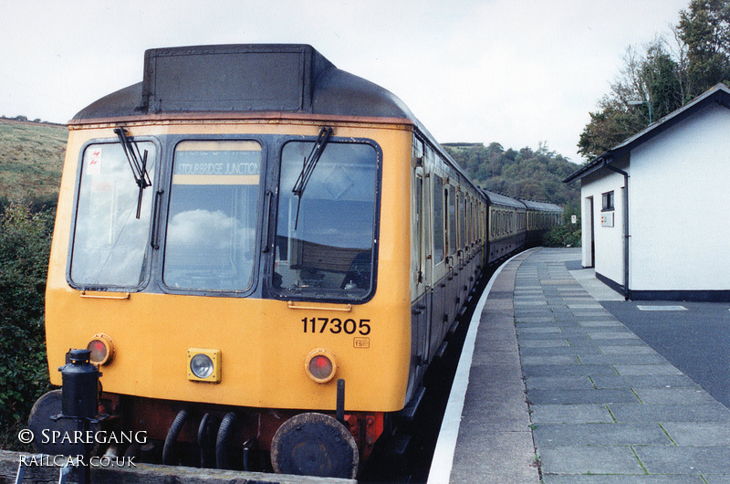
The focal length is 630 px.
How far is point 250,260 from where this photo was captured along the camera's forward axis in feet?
12.9

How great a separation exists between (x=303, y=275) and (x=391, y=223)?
64 cm

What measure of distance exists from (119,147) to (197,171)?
1.99 ft

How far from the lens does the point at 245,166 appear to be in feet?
13.0

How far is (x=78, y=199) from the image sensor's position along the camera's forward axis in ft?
13.9

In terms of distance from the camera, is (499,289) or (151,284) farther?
(499,289)

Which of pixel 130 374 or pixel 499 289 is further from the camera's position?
pixel 499 289

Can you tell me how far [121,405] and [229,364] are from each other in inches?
34.1

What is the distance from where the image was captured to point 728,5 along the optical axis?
40219mm

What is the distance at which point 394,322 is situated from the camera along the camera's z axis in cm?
386

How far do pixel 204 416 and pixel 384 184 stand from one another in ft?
6.01

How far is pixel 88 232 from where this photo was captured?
420cm

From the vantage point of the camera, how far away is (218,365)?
12.8 ft

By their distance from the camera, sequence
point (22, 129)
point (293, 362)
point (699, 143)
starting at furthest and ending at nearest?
point (22, 129) > point (699, 143) > point (293, 362)

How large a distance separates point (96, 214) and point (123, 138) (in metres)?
0.54

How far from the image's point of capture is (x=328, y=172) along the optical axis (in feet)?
12.9

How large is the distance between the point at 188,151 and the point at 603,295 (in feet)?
41.0

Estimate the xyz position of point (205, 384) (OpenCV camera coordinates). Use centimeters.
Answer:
(-99, 88, 393)

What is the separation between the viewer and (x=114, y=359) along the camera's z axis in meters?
4.05

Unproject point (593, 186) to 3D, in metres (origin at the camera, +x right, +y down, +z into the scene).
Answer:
(6.81, -1.65, 18.84)

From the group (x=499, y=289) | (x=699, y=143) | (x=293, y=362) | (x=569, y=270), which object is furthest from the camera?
(x=569, y=270)

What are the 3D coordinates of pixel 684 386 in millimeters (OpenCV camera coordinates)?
(3335, 1508, 6590)

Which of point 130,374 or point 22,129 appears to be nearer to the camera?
point 130,374
